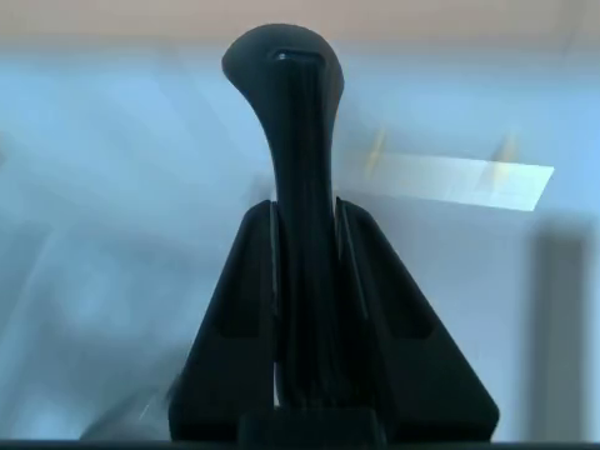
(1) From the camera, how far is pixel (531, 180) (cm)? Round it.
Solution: Approximately 37 cm.
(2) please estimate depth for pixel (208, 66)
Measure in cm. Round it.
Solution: Approximately 31 cm.
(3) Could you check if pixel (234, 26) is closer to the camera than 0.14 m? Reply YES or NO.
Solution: NO.
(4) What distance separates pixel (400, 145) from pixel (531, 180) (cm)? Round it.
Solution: Approximately 12 cm.
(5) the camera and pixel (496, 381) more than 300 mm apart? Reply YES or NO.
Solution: YES.
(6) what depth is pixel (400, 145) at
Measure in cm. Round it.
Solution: Approximately 36 cm.
